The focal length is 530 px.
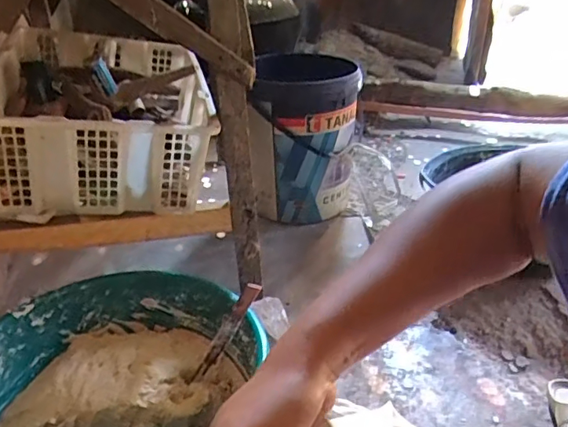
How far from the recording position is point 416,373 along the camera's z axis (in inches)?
36.71

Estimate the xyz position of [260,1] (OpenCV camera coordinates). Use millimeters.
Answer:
(-97, -883, 2206)

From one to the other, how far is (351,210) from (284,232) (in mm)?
200

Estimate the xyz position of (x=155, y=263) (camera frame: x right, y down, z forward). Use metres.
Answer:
(-0.320, 0.124, 1.336)

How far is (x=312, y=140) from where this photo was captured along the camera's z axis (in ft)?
4.279

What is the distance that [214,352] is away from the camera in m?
0.807

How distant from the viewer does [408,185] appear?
61.65 inches

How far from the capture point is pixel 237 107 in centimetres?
85.2

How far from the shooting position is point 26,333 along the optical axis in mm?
877

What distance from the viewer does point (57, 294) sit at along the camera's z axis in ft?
2.961

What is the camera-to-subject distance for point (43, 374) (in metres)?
0.885

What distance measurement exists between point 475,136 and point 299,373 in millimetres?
1871

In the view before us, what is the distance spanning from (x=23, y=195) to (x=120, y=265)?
21.37 inches

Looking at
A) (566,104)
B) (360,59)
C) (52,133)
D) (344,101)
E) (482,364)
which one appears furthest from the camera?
(360,59)

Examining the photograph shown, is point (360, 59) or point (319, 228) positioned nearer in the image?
point (319, 228)

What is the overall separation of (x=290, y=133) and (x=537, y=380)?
73.7 centimetres

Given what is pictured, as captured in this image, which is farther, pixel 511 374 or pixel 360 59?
pixel 360 59

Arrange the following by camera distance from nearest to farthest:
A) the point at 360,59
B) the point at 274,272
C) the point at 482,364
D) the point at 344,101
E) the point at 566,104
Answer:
the point at 482,364
the point at 274,272
the point at 344,101
the point at 566,104
the point at 360,59

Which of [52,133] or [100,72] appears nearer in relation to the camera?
[52,133]

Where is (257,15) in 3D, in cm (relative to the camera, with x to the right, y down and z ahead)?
(-10.1, -76.5, 204.1)

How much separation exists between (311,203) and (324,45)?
1674 mm

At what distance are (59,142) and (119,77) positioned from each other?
37.9cm

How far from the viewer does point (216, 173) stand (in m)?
1.766
